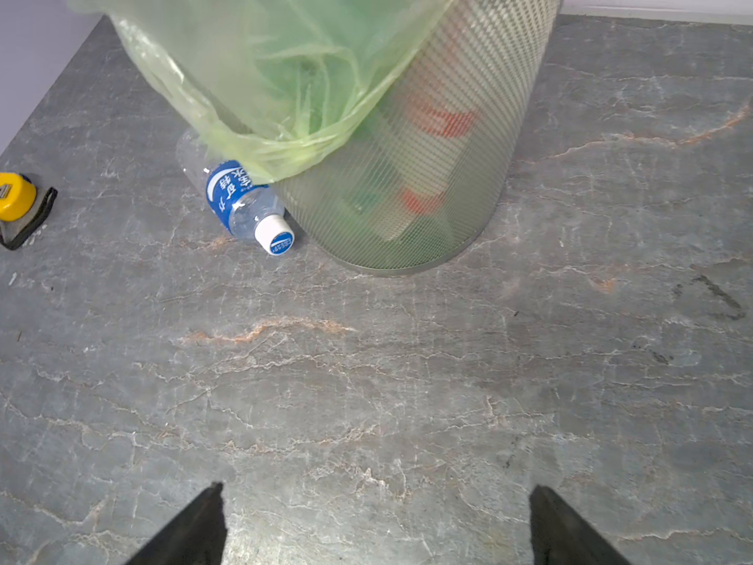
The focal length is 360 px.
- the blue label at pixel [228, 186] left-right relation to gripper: left
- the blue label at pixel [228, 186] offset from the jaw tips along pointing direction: 11 inches
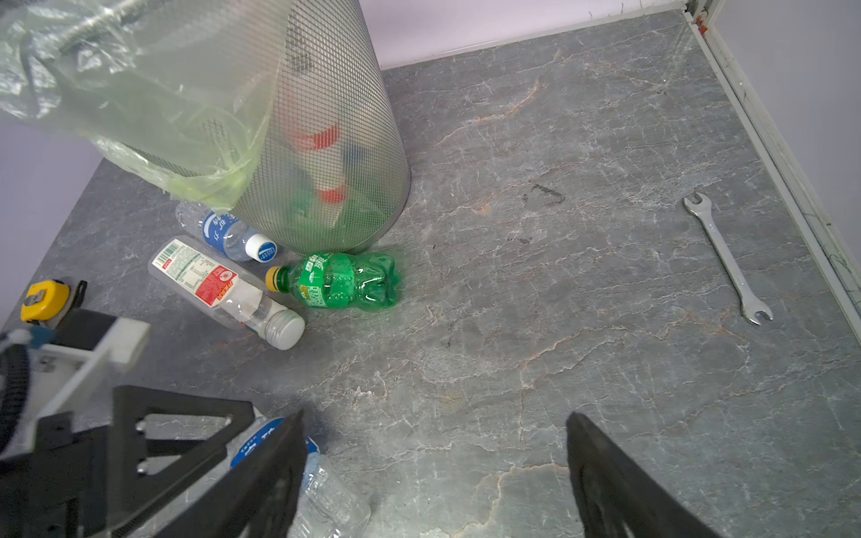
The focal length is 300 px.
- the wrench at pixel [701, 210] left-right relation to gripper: right
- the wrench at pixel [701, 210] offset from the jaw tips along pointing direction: 10 inches
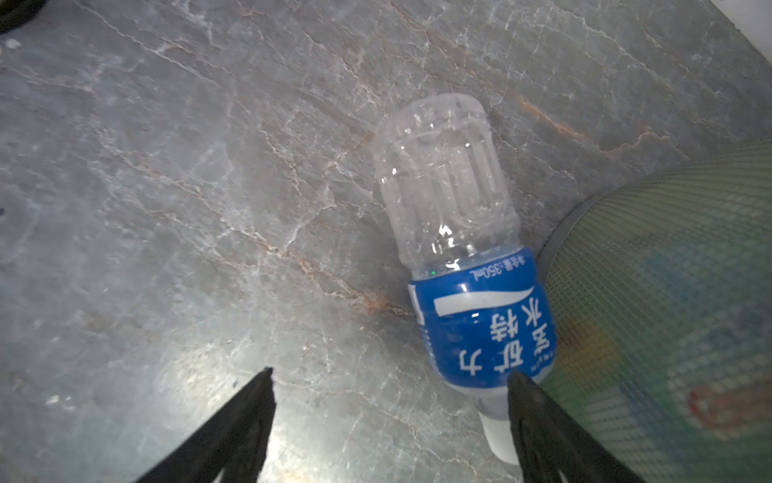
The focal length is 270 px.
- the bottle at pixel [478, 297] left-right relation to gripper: right
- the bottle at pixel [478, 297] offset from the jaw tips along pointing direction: 1 inch
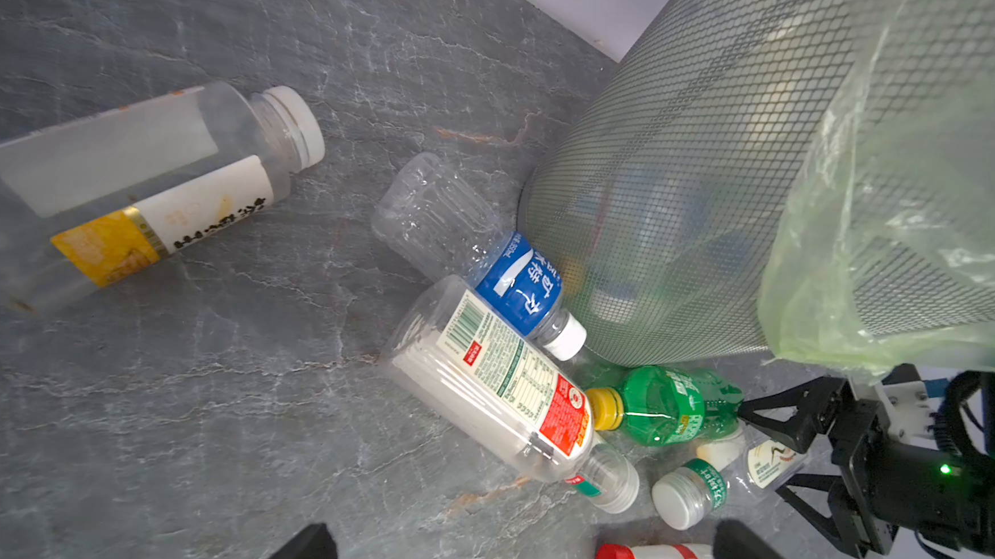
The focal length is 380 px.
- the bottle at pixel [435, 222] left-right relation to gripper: left
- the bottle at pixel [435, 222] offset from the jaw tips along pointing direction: 7 inches
